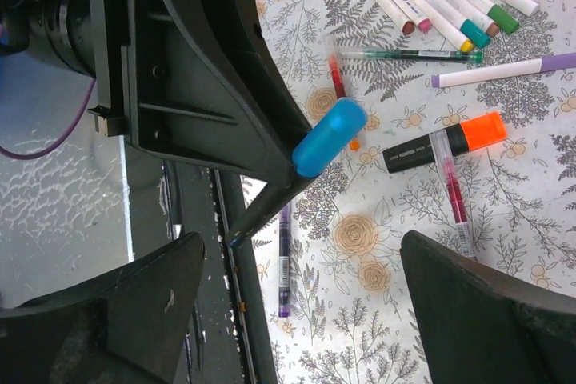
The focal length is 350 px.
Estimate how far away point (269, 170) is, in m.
0.154
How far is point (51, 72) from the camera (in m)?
0.561
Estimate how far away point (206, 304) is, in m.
0.369
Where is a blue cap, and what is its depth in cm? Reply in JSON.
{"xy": [330, 136], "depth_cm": 13.8}
